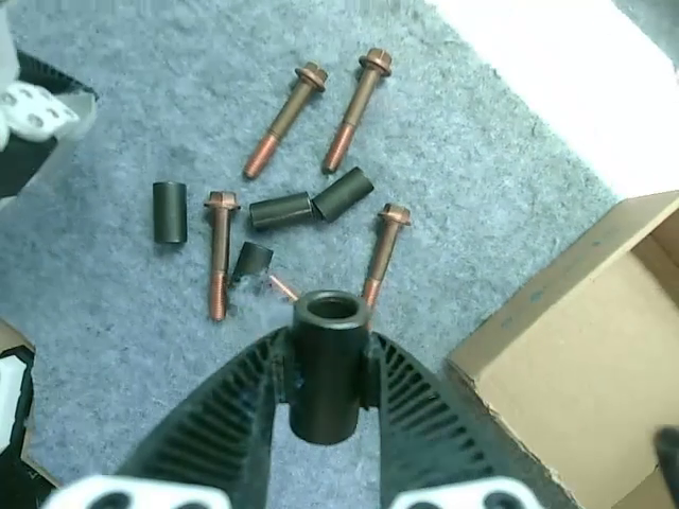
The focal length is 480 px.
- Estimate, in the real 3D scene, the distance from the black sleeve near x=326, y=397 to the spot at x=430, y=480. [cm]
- 4.3 centimeters.
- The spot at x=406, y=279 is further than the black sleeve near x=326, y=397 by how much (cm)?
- 17.0 centimeters.
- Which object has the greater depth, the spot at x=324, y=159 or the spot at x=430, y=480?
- The spot at x=324, y=159.
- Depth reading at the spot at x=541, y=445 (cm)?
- 29.6 centimeters.
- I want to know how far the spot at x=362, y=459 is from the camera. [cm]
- 28.7 centimeters.
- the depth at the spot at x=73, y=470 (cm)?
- 27.4 centimeters.
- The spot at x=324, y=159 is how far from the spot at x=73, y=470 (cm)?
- 23.0 centimeters.
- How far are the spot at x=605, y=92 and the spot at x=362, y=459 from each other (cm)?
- 26.9 centimeters.
